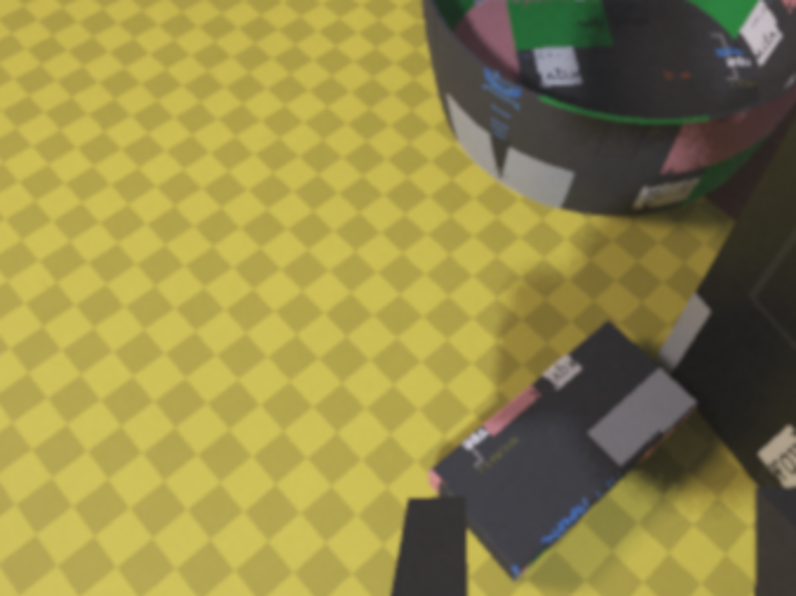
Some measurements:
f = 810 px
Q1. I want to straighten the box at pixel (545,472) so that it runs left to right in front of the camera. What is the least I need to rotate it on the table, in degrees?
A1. 39

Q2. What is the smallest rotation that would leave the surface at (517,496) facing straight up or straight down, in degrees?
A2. 0

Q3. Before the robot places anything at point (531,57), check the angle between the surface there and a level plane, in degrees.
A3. 0

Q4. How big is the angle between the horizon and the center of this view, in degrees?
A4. 61

